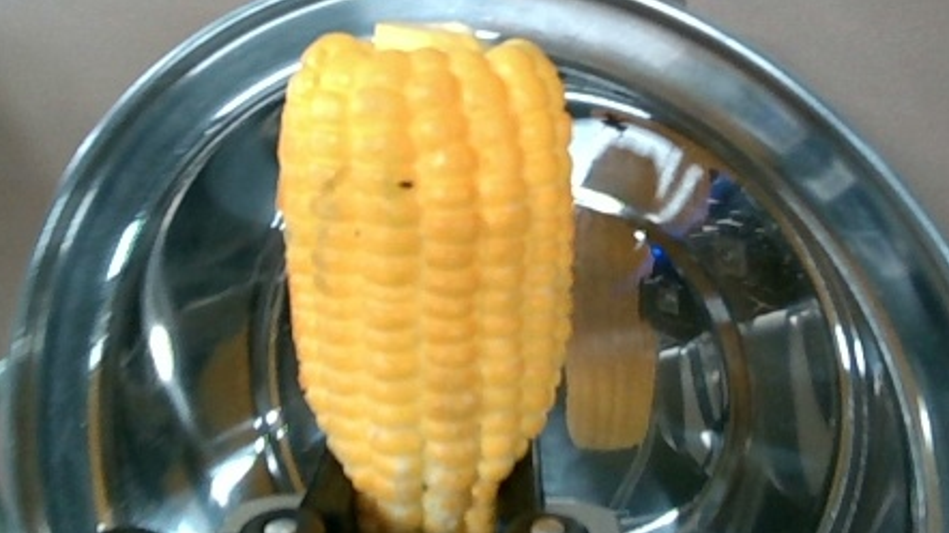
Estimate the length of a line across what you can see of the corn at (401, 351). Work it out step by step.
True size ≈ 4.2 cm
Opposite edges: (297, 351), (563, 351)
Size in pixels = 563 - 297 = 266 px
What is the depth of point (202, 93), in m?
0.199
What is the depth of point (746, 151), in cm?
16.7
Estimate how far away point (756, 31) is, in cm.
28.2
